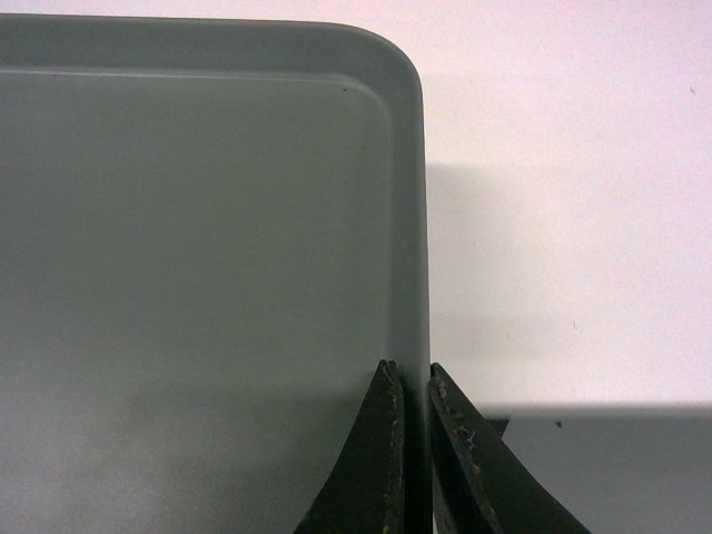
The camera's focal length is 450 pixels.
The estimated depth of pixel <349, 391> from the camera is 107 mm.
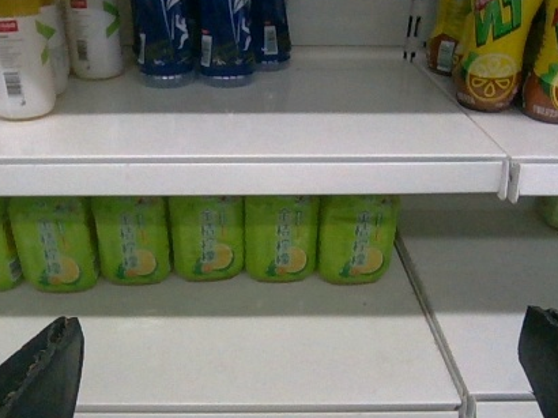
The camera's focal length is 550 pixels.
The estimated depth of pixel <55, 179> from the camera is 466 mm.
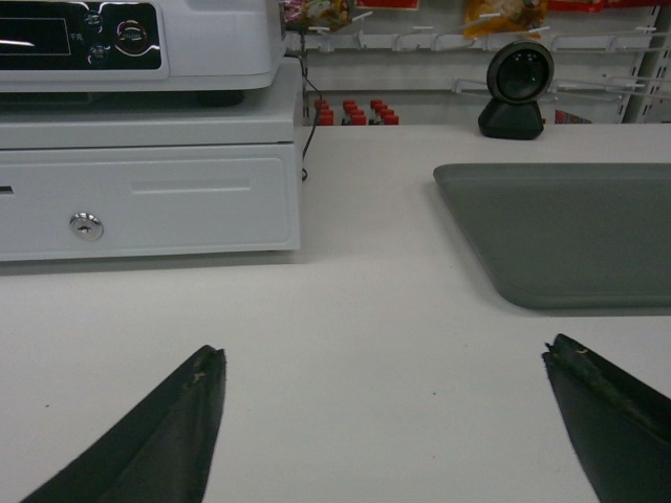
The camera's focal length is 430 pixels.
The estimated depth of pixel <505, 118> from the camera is 647 mm.
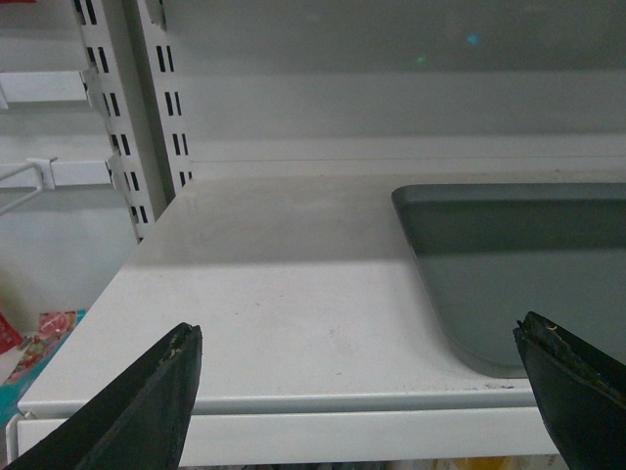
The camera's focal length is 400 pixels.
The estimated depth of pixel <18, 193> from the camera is 499 mm.
